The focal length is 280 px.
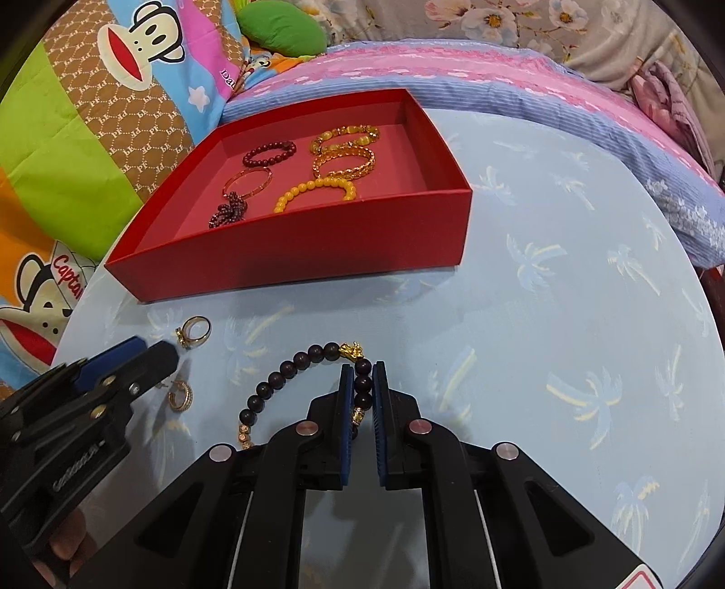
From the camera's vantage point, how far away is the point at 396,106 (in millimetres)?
262

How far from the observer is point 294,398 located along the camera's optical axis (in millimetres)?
125

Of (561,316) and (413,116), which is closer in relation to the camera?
(561,316)

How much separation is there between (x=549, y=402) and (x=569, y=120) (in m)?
0.435

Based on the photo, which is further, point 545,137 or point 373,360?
point 545,137

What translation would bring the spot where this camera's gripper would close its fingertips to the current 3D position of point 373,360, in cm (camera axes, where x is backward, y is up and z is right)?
(-0.2, 1.0, 0.4)

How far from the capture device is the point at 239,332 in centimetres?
15.1

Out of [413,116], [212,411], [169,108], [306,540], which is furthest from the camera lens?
[169,108]

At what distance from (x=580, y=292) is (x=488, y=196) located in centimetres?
9.9

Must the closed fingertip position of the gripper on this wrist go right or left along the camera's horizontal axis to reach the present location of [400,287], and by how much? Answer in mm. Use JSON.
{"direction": "right", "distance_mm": 19}

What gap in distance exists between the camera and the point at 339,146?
0.808 ft

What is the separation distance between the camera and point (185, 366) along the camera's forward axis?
0.143 meters

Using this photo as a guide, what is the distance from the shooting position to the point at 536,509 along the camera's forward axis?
0.048 metres

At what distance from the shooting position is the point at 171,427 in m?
0.122

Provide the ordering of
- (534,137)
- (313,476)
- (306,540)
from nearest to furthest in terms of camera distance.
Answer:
(313,476) → (306,540) → (534,137)

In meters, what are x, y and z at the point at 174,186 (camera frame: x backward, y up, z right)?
(-0.211, 0.116, -0.185)

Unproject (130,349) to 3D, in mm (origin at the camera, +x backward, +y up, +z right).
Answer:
(-108, -23, -122)

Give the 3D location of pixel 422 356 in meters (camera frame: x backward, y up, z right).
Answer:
(-0.129, -0.024, 0.028)

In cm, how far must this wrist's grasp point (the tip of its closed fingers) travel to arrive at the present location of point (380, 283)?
5.5

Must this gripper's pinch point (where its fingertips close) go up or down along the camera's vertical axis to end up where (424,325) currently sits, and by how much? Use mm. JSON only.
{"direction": "up", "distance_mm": 27}

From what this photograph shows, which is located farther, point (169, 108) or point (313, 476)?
point (169, 108)

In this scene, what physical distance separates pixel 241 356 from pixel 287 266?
0.183 feet

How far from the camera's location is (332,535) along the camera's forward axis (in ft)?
0.288

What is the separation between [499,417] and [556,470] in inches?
1.60

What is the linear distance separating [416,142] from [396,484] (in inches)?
10.19

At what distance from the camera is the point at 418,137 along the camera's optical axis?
0.710 feet

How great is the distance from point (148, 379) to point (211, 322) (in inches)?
2.35
